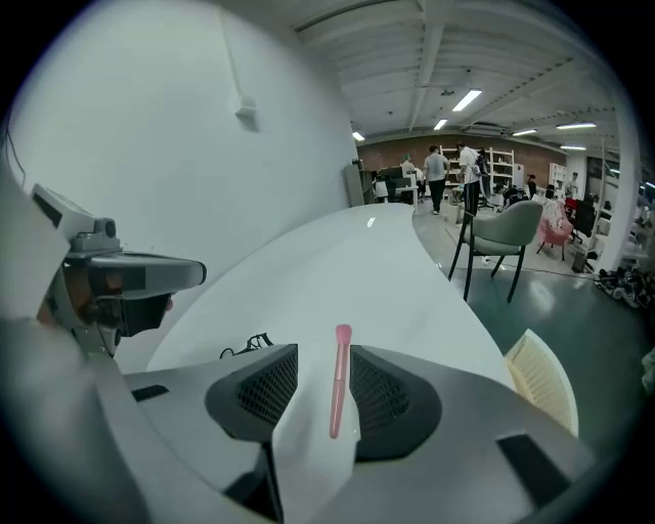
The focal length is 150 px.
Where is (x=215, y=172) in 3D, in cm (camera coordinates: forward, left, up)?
(39.1, 34.7, 31.4)

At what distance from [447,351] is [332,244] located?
1.223 ft

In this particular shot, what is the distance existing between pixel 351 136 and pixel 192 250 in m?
2.25

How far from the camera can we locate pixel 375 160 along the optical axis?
4600 mm

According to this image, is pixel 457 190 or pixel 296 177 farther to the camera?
pixel 457 190

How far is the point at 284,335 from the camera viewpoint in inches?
8.07

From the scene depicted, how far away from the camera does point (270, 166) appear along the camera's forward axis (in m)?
0.59

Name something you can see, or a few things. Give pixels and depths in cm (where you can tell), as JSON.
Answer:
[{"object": "table", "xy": [338, 266], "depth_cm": 33.1}, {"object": "pink brush", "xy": [340, 344]}]

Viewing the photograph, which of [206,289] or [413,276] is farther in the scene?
[206,289]

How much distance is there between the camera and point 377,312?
203 mm

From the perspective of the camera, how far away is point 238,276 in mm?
408

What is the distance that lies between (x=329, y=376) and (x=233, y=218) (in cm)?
53.9

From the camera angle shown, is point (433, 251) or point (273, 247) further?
point (433, 251)

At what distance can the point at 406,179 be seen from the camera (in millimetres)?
3250

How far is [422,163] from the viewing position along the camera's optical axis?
4.14 meters

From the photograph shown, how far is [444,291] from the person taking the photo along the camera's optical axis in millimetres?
198

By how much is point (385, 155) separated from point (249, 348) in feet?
20.45

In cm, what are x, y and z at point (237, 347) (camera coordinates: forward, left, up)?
(20.0, 12.7, -11.5)
